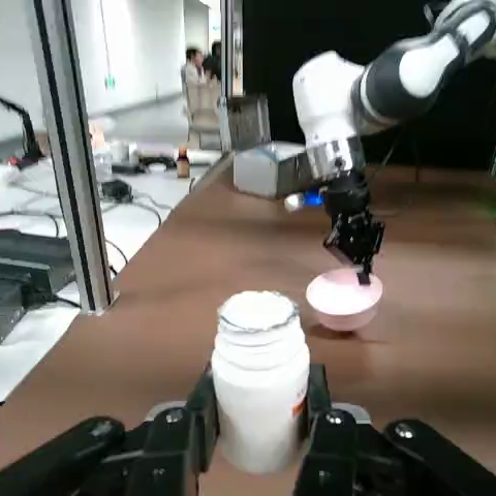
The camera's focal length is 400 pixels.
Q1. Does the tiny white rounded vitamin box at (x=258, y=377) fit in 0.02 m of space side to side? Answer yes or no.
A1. no

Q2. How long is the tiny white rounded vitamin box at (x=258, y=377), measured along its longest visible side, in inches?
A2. I'd put the tiny white rounded vitamin box at (x=258, y=377) at 2.4 in.

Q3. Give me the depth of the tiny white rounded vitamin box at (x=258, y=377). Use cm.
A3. Maybe 12.3 cm.

